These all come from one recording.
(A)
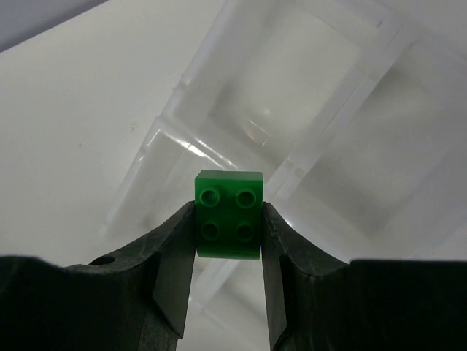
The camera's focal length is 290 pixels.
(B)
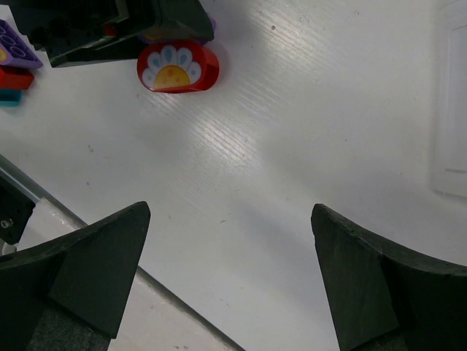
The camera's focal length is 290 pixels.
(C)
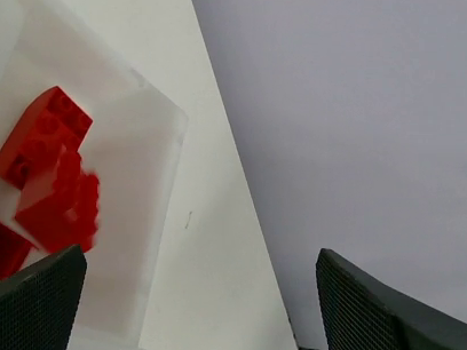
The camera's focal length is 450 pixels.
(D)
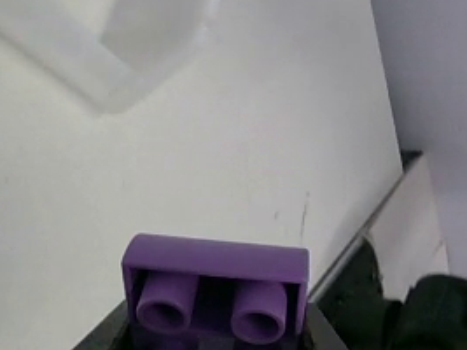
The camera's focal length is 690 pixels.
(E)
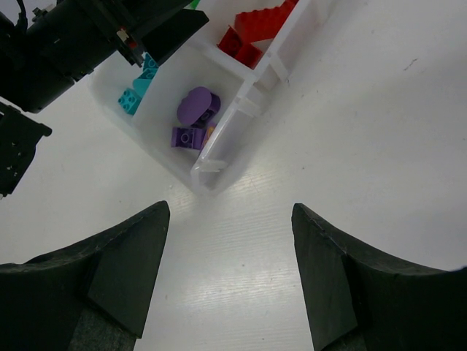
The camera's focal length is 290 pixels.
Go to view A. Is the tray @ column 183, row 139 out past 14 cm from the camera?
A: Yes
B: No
A
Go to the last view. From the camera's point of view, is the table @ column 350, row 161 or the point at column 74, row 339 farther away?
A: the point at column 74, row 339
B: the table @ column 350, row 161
B
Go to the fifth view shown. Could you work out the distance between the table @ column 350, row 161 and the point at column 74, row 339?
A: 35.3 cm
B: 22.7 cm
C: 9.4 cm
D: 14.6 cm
A
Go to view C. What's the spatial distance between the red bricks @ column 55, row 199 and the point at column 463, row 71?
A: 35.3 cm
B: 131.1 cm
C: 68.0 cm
A
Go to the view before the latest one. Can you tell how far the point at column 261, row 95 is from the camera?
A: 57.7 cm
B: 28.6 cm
A
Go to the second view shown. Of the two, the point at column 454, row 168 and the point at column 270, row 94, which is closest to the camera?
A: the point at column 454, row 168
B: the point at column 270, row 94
A
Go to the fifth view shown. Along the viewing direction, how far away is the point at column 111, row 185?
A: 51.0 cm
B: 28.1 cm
A
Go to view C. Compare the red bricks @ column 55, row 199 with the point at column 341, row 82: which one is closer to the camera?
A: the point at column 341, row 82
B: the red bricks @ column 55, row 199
B
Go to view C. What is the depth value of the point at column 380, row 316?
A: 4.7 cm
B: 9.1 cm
B
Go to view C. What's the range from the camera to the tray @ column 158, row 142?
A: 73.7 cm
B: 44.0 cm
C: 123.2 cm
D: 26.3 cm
D
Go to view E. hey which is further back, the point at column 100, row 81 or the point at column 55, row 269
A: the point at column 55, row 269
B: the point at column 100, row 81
B
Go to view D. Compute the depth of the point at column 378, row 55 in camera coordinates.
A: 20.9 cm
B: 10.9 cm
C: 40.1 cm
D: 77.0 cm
D
